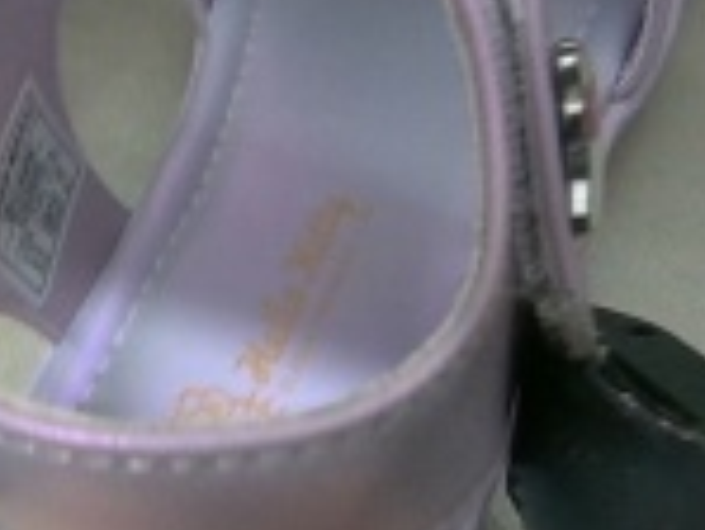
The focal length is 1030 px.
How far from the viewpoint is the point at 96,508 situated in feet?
0.222

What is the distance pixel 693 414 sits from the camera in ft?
0.253

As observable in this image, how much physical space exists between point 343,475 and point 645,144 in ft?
0.308

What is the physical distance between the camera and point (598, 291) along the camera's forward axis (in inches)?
5.45

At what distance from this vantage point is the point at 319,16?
5.56 inches

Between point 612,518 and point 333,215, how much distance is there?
5.4 cm

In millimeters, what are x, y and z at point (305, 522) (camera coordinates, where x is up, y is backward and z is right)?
(-18, -71, -3)

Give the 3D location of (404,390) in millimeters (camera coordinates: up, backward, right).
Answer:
(-8, -70, 3)

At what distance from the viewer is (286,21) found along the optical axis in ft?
0.467

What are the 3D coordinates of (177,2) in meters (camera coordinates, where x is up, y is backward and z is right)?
(0.043, -0.167, -0.029)

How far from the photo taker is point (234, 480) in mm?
66

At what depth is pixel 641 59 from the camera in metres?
0.149

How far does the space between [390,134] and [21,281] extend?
5.1 cm

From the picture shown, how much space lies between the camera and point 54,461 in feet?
0.215

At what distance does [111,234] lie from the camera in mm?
122

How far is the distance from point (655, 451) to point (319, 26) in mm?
82
